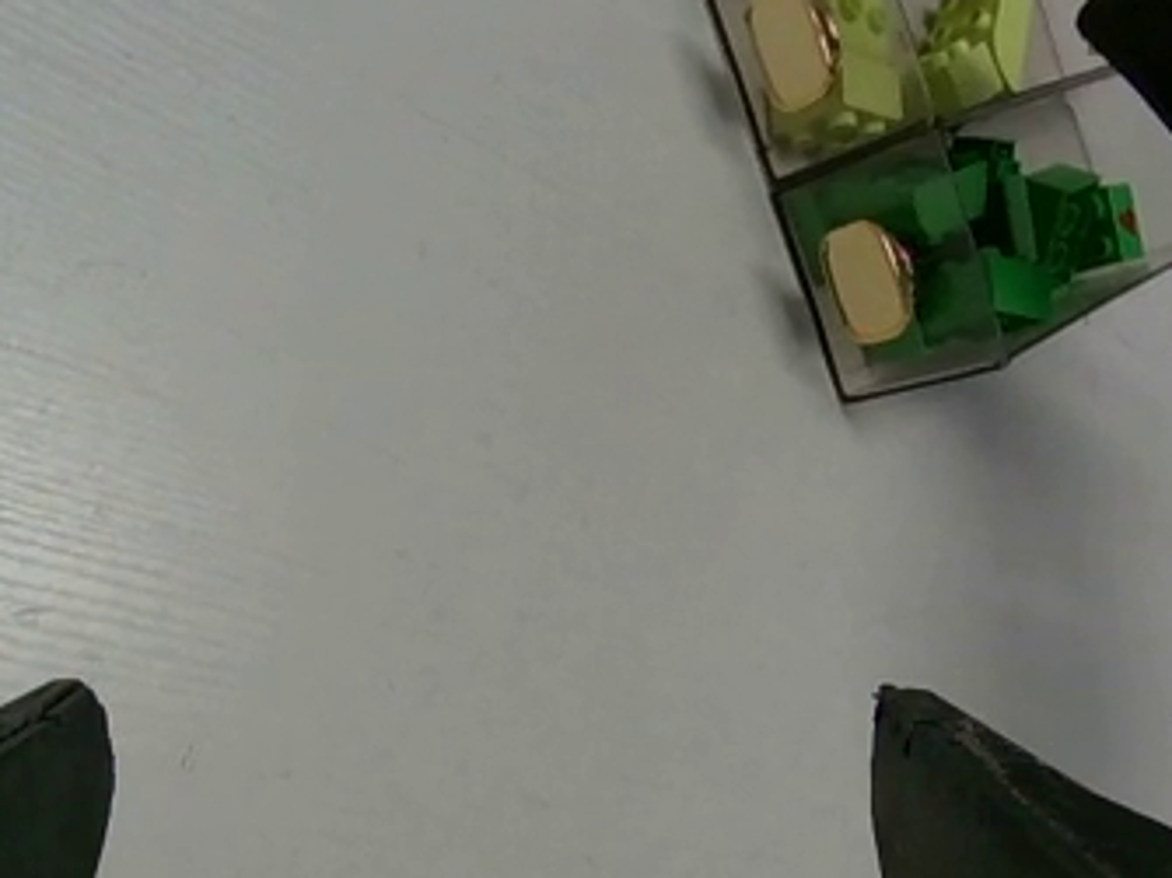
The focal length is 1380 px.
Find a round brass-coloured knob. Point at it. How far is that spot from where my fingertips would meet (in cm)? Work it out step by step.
Where the fingertips would meet: at (484, 717), depth ≈ 14.9 cm
Round brass-coloured knob: at (865, 267), depth ≈ 43.9 cm
Forward = object depth − fingertip depth = 43.9 − 14.9 = 29.0 cm
Right of the fingertips ≈ 11.2 cm
Down from the fingertips ≈ -11.1 cm
Distance = √(forward² + right² + down²) = √(29.0² + 11.2² + (-11.1)²) = 33.0 cm
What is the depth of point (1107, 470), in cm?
59.1
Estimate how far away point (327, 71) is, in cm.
36.5
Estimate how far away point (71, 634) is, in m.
0.30
